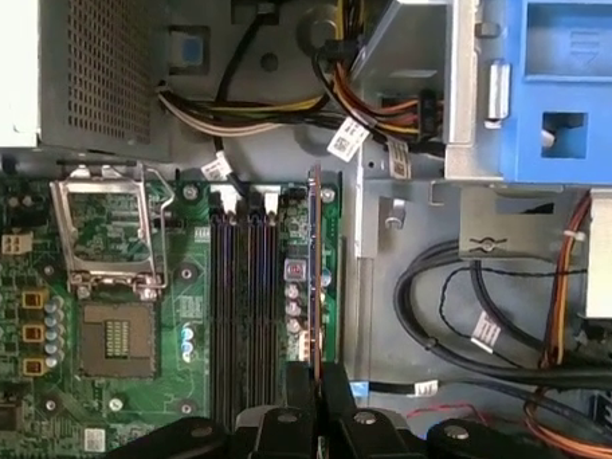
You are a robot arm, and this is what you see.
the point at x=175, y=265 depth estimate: 11.1 in
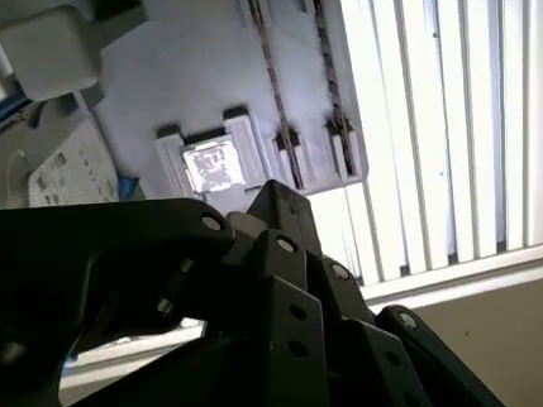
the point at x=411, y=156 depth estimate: 14.4 in
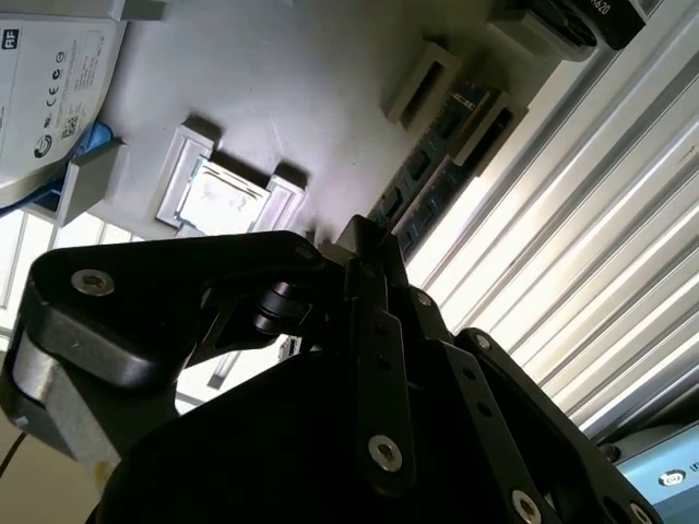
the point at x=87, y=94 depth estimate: 6.8 in
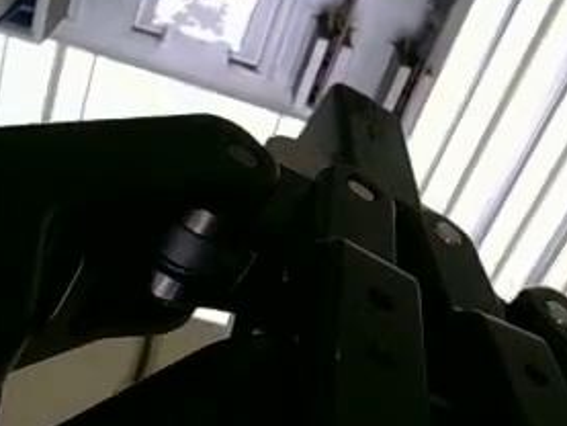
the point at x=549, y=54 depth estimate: 13.8 in
